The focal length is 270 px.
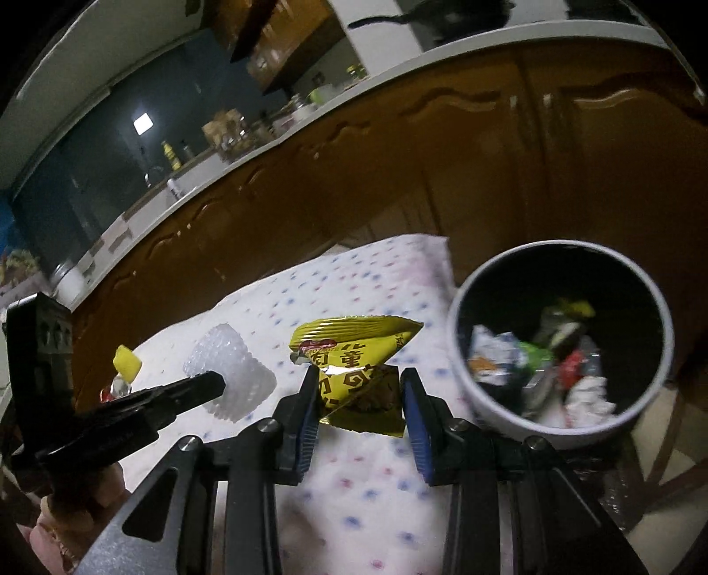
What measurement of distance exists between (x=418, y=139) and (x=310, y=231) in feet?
3.48

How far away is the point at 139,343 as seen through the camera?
1.19 m

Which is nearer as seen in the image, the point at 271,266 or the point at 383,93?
the point at 383,93

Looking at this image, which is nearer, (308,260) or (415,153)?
(415,153)

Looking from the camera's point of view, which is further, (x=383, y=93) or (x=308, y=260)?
(x=308, y=260)

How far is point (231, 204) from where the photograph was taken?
4.203 feet

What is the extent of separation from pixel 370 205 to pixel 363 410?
3.428ft

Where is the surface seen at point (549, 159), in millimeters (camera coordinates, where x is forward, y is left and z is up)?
(378, -363, 280)

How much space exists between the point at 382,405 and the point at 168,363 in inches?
20.05

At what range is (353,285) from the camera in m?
0.36

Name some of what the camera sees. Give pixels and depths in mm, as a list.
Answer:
- yellow wrapper (354, 354): 110 mm
- white bin (482, 398): 156 mm

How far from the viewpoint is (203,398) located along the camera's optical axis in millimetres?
150

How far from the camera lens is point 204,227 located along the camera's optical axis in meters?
1.25

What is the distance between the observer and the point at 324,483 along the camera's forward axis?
17.2 centimetres

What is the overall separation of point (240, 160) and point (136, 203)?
91.9cm

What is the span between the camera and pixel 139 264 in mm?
1097

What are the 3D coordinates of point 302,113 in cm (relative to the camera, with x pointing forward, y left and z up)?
(126.6, 33.8, 110.6)

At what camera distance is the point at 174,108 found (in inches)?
50.02
